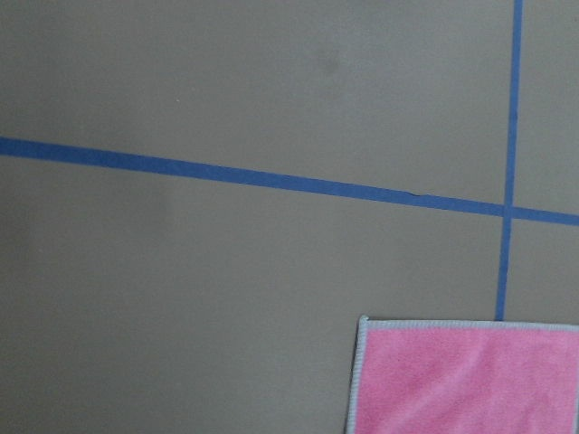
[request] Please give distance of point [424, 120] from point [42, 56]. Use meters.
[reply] Close to 0.264m.
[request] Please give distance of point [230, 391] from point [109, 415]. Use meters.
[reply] Close to 0.073m.
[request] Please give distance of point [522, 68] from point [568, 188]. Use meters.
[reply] Close to 0.122m.
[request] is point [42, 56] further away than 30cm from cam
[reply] no
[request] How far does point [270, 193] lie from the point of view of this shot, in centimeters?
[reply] Roughly 28.4cm from the viewpoint.
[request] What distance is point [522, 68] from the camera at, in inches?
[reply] Around 14.7in.
